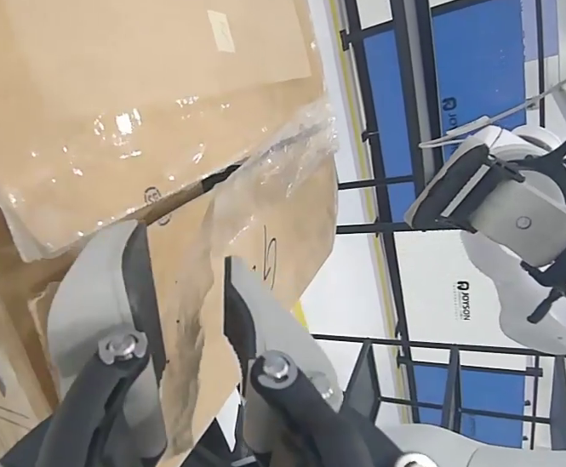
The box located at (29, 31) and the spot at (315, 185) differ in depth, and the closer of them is the box located at (29, 31).
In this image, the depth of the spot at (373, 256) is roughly 331.0 cm.
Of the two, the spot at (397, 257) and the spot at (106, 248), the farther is the spot at (397, 257).
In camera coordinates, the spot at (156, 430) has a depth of 9.0 cm.
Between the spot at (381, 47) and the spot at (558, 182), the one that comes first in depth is the spot at (558, 182).
